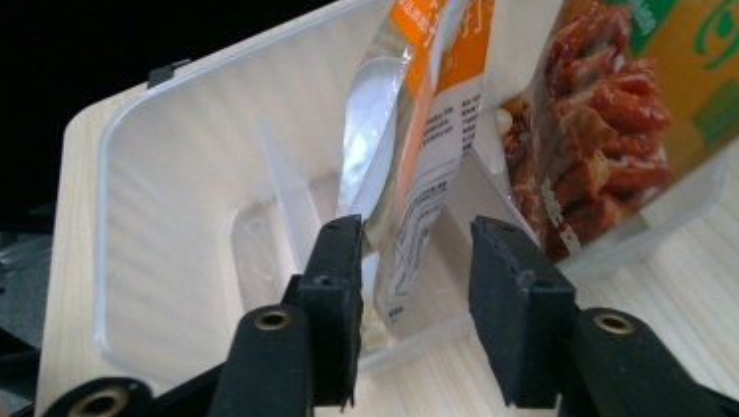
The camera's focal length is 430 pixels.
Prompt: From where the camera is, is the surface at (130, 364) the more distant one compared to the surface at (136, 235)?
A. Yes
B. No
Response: B

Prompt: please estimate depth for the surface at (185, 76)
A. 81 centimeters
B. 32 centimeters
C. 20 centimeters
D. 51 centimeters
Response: C

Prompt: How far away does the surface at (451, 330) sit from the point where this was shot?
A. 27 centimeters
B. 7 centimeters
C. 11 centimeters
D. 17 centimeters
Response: D

